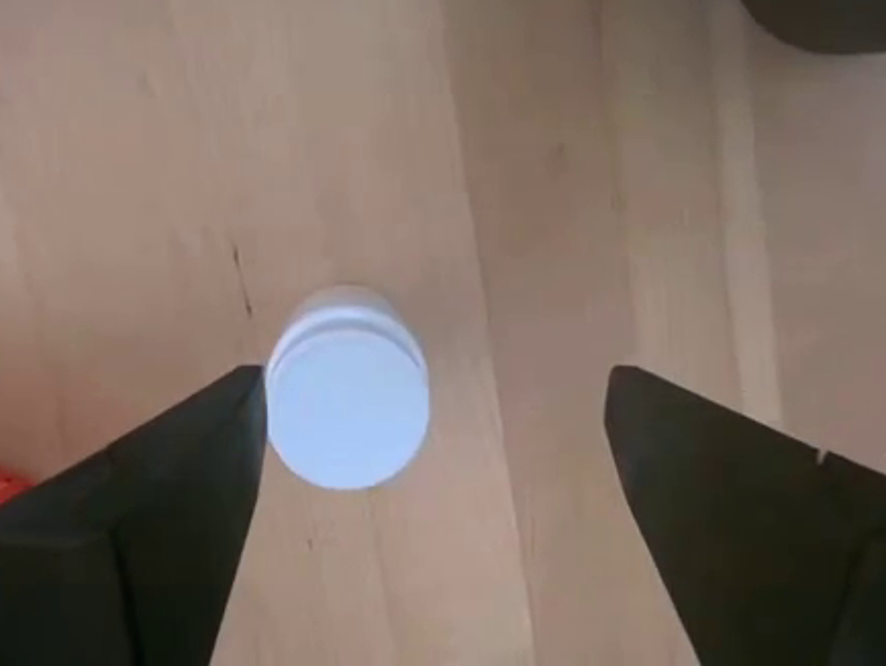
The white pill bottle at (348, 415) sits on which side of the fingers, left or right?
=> left
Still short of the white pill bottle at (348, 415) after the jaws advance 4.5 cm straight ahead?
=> no
